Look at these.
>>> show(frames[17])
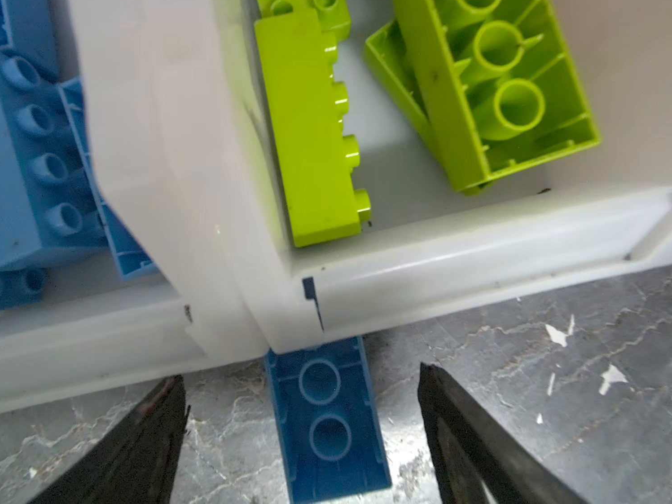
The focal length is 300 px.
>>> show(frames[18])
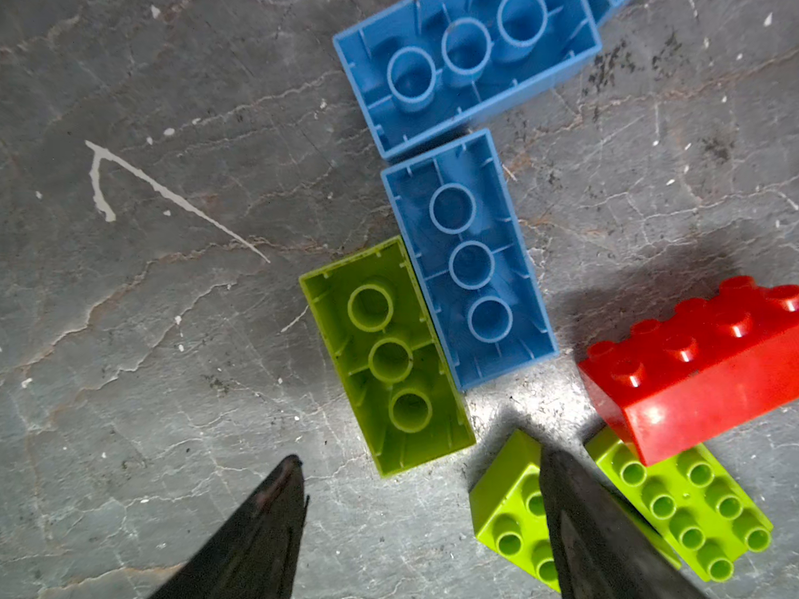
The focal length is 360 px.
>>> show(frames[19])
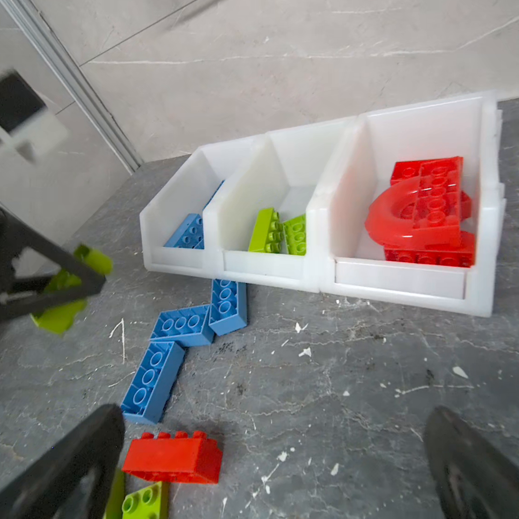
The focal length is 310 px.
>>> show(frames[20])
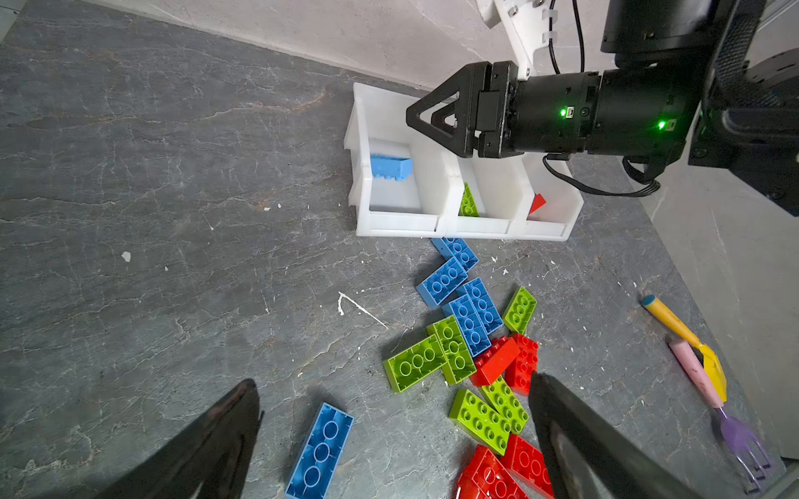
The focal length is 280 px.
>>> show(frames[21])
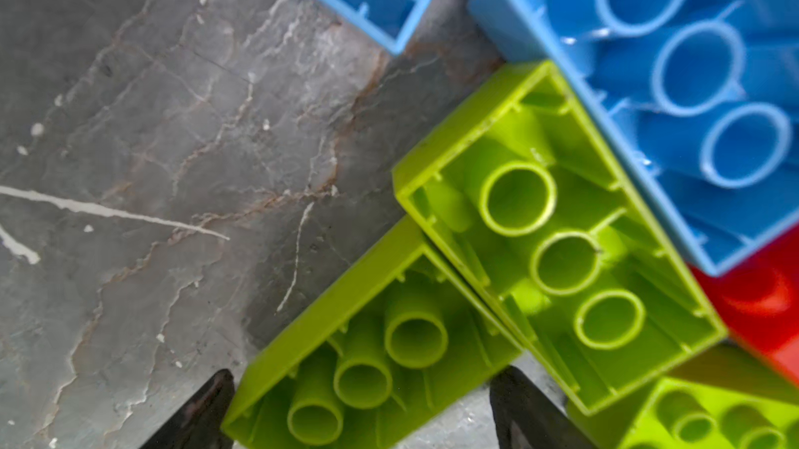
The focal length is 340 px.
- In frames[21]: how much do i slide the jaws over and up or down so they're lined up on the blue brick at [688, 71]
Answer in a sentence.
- For a straight-on approach to the blue brick at [688, 71], shift the end effector 2.1in to the right and 3.2in up.
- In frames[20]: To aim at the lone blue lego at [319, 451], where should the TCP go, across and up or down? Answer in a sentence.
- The lateral and vertical move bringing the gripper in line with the lone blue lego at [319, 451] is 2.7in to the left and 7.1in down.
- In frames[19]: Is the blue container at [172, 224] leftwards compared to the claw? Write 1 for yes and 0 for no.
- 1
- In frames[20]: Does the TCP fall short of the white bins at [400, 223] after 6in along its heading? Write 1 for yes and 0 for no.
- 1
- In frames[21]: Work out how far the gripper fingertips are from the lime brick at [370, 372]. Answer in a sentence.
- The lime brick at [370, 372] is located 0.8in from the end effector's fingertips.
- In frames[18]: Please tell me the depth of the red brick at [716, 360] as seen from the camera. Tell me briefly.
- The red brick at [716, 360] is at a depth of 3.9in.
